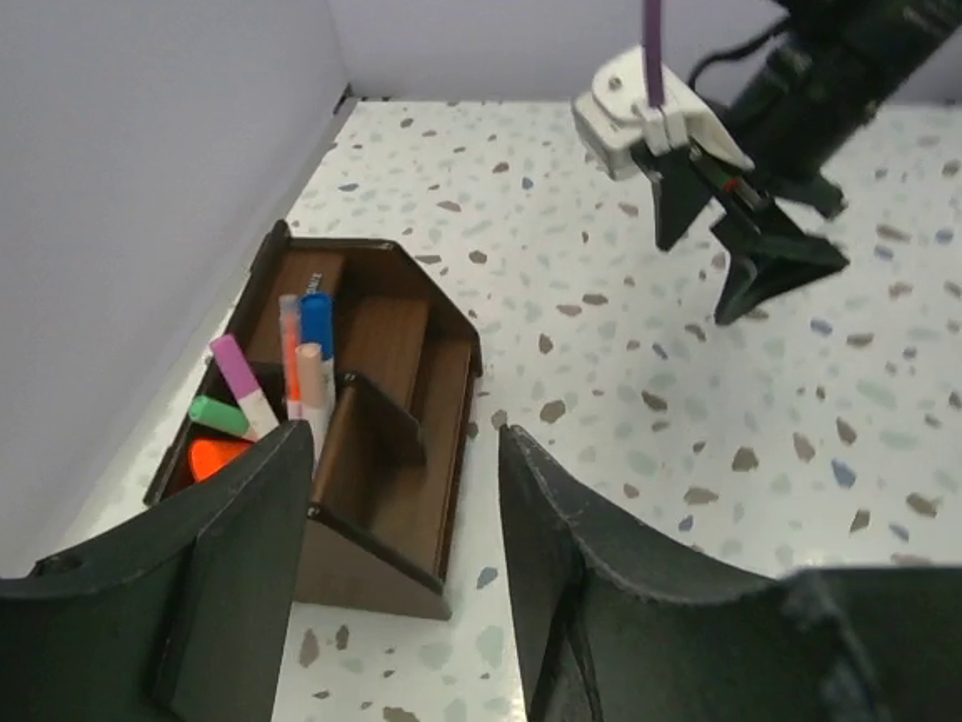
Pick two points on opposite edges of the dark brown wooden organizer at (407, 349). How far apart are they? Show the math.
Real size ≈ 21.9 cm
Opposite edges: (320, 602), (367, 240)
Size in pixels = √((367 − 320)² + (602 − 240)²) = 365 px
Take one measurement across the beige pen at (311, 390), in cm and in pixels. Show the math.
Real size ≈ 5.8 cm
Opposite edges: (307, 343), (319, 459)
Size in pixels = √((319 − 307)² + (459 − 343)²) = 117 px
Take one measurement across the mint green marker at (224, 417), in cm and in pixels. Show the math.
Real size ≈ 3.0 cm
Opposite edges: (191, 406), (251, 427)
Size in pixels = √((251 − 191)² + (427 − 406)²) = 64 px
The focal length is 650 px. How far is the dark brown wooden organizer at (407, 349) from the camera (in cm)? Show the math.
Distance from the camera = focal length × real size / size in pixels = 650 × 21.9 / 365 = 39.0 cm
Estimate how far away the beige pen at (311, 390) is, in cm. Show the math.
Distance from the camera = focal length × real size / size in pixels = 650 × 5.8 / 117 = 32.2 cm
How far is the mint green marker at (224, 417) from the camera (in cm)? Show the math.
Distance from the camera = focal length × real size / size in pixels = 650 × 3.0 / 64 = 30.5 cm
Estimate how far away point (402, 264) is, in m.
0.41
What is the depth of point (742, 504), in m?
0.40
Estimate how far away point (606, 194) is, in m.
0.61
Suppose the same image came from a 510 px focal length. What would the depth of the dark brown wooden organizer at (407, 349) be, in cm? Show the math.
Distance from the camera = focal length × real size / size in pixels = 510 × 21.9 / 365 = 30.6 cm
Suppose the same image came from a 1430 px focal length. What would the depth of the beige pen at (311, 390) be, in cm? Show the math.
Distance from the camera = focal length × real size / size in pixels = 1430 × 5.8 / 117 = 70.9 cm
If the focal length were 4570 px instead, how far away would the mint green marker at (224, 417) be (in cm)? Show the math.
Distance from the camera = focal length × real size / size in pixels = 4570 × 3.0 / 64 = 214.2 cm
